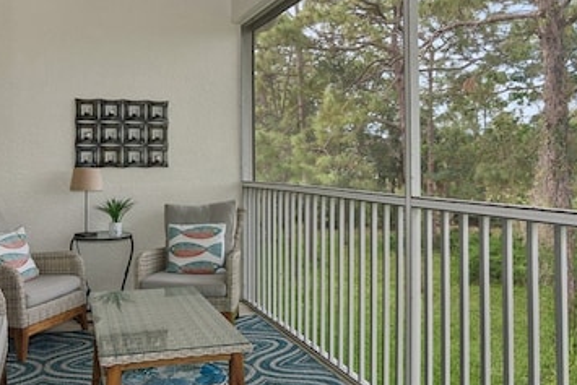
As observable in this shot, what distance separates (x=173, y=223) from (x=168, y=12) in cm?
183

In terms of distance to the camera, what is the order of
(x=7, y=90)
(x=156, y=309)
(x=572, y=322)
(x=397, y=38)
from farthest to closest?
(x=7, y=90) → (x=397, y=38) → (x=156, y=309) → (x=572, y=322)

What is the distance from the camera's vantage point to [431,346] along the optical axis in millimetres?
2546

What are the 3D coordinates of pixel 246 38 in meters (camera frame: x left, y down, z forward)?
(0.37, -1.35, 5.03)

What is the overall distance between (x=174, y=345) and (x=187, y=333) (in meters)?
0.15

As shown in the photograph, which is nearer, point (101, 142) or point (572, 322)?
point (572, 322)

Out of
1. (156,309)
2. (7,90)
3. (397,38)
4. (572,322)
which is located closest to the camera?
(572,322)

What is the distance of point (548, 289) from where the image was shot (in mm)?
2197

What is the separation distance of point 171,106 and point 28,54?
120 cm

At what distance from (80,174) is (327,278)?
2.08 meters

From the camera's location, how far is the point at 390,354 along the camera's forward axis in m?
3.18

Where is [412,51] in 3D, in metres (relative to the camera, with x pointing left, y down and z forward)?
(-0.53, -0.61, 2.55)

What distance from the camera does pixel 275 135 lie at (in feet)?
15.6

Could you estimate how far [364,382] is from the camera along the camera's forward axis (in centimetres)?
304

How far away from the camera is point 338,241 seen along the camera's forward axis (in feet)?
11.3

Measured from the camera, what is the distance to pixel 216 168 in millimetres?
4997

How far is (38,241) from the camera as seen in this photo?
179 inches

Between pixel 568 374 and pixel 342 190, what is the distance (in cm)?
162

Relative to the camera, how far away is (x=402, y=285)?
2704 millimetres

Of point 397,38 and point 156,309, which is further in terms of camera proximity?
point 397,38

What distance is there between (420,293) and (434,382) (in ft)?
1.67

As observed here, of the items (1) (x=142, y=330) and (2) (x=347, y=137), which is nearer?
(1) (x=142, y=330)

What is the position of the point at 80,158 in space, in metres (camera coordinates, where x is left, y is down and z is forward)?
(1.69, -0.28, 4.63)
